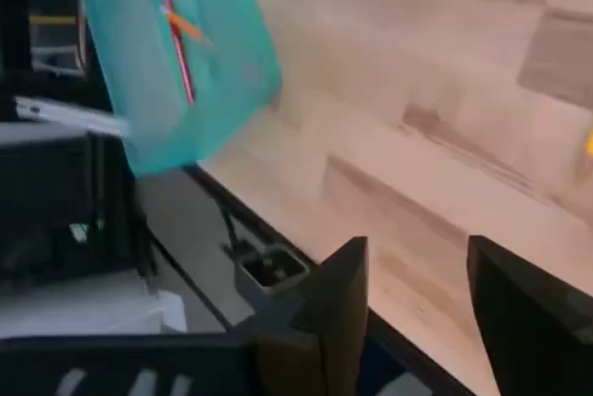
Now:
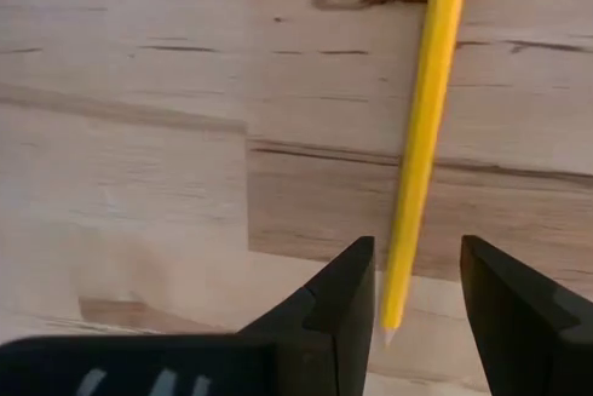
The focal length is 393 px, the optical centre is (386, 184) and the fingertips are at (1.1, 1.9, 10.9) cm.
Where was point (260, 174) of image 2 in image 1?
[545, 33]
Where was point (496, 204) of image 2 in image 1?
out of view
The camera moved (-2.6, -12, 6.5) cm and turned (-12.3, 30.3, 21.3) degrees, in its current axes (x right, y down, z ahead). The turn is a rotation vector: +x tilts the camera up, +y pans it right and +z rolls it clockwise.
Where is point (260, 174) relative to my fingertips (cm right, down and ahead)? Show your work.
Match in image 1: (545, 33)
Lens distortion: small
Corrected for the turn = (545, 33) rotated by (12.3, -30.3, -21.3) degrees = (250, -81)
Disparity in y = -81 - 174 = -255 px
Pixels from centre = -81 - 184 = -265 px
Depth = (focal length * move down - pixels from centre * move ahead) / disparity = (393 * (-12) - (-265) * 6.5) / (-255) = (-4716 - (-1722.5)) / (-255) = -2993.5 / (-255) = 11.7 cm
Right of the camera = (x - centre x) * depth / focal length = (260 - 386) * 11.7 / 393 = -3.8 cm
Down from the camera = (y - centre y) * depth / focal length = (174 - 184) * 11.7 / 393 = -0.3 cm
From the fingertips = (right, down, depth) - fingertips = (-3.8, -0.3, 11.7) - (1.1, 1.9, 10.9) = (-4.9, -2.2, 0.8) cm
Between the fingers? no
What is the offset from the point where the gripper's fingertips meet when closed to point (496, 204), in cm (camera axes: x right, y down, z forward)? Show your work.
Match in image 1: out of view, so can't triangulate
Estimated depth ≈ 11.7 cm
Right of the camera = (x - centre x) * depth / focal length = (496 - 386) * 11.7 / 393 = 3.3 cm
Down from the camera = (y - centre y) * depth / focal length = (204 - 184) * 11.7 / 393 = 0.6 cm
From the fingertips = (right, down, depth) - fingertips = (3.3, 0.6, 11.7) - (1.1, 1.9, 10.9) = (2.2, -1.3, 0.8) cm
Between the fingers? maybe
